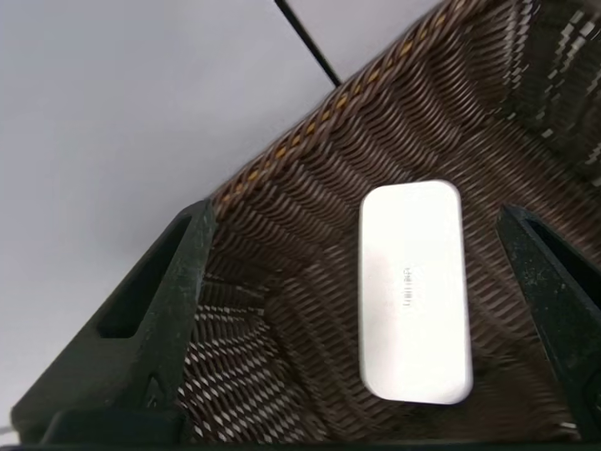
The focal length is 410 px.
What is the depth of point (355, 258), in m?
0.298
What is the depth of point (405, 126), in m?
0.250
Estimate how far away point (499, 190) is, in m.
0.268
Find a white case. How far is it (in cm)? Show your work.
Pixel: (414, 315)
Edges: (406, 183), (418, 401)
Span in the image = sqrt((418 - 406)**2 + (401 - 183)**2) = 218 px
True span ~ 13.1 cm
Depth = focal length * true span / span in the image = 410 * 13.1 / 218 = 24.6 cm
